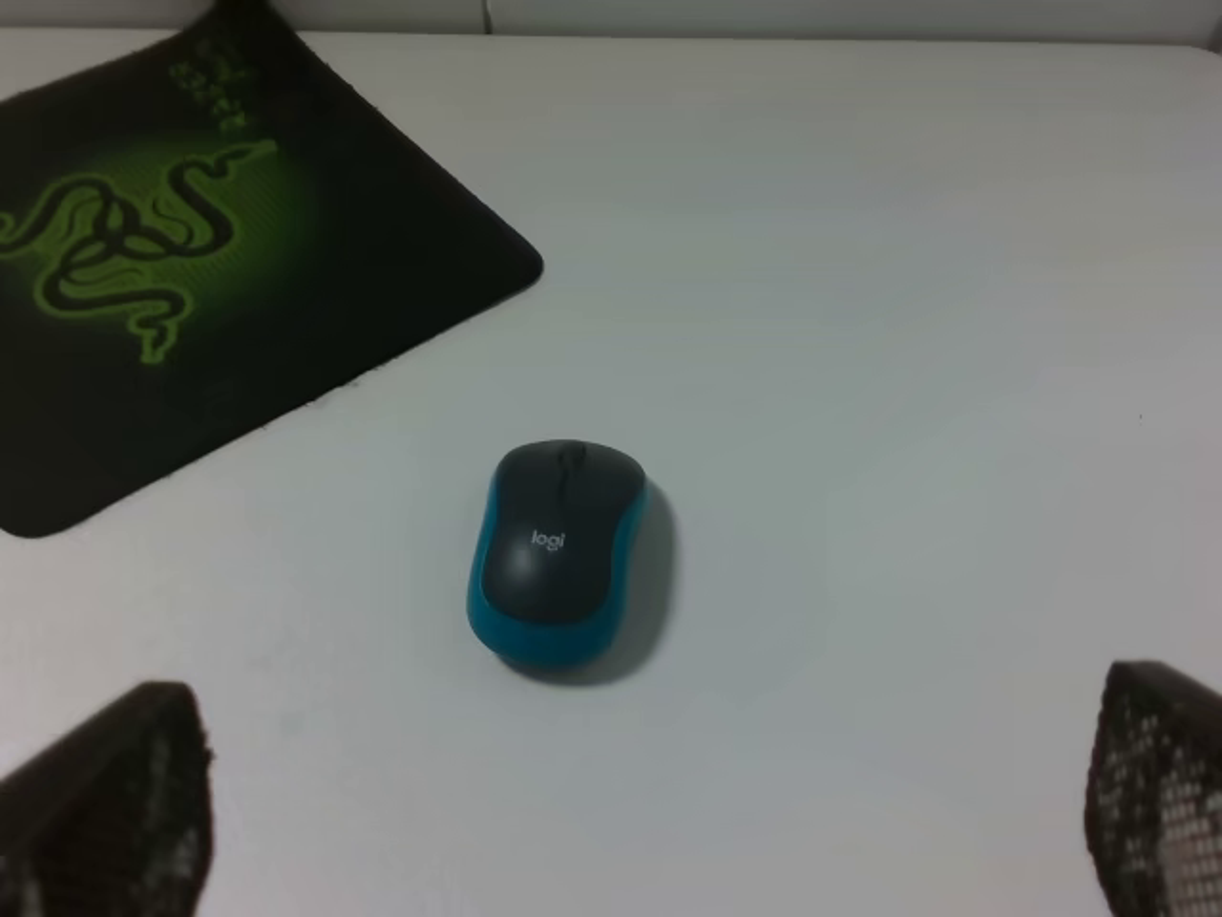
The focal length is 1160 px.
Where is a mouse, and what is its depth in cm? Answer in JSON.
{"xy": [566, 497], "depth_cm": 40.3}
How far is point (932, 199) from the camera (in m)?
0.567
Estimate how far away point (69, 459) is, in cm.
46.2
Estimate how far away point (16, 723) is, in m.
0.392
